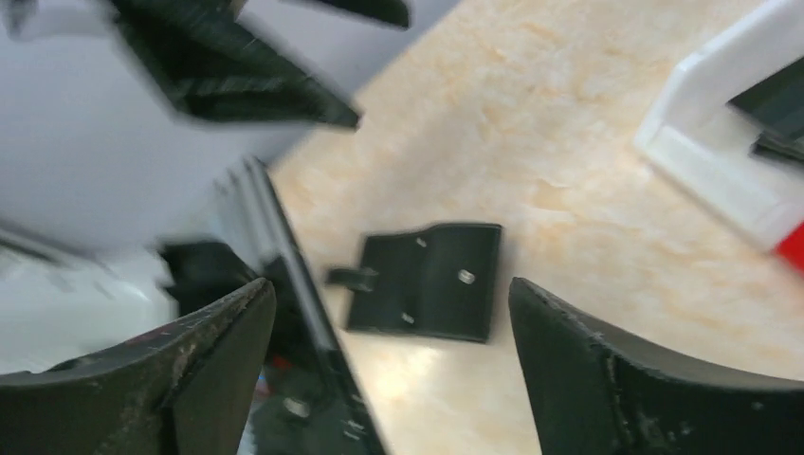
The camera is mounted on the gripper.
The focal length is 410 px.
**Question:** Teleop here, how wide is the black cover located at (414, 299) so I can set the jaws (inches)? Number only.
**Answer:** 3.8

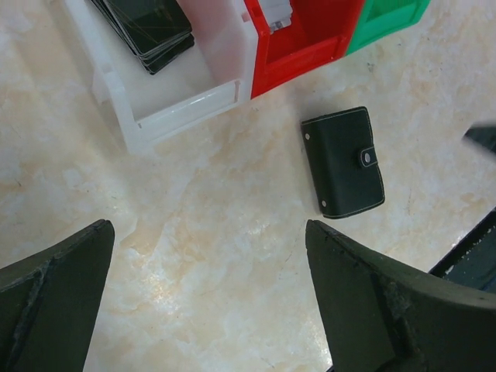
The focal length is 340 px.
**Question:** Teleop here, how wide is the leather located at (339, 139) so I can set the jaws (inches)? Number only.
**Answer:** 2.7

